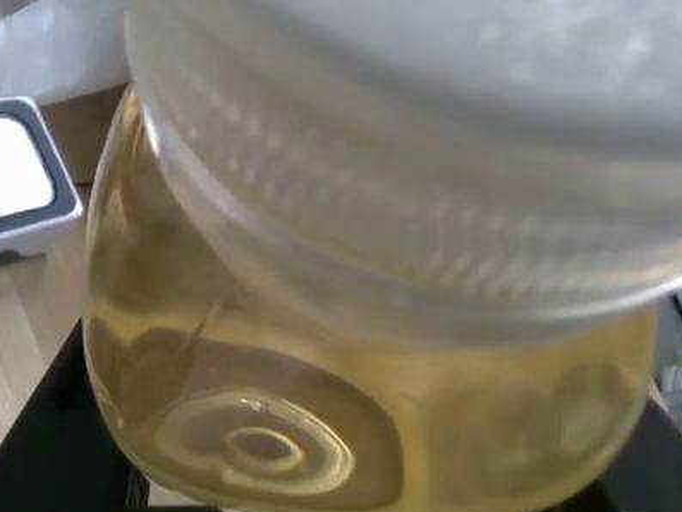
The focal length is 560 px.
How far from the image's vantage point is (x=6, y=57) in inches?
14.89

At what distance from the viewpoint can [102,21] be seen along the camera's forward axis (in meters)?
0.422

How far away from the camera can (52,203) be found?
0.341 m

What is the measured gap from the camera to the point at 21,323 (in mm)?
363

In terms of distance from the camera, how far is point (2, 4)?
437 mm

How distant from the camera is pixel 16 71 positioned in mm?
376

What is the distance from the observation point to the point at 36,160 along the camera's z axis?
1.127ft
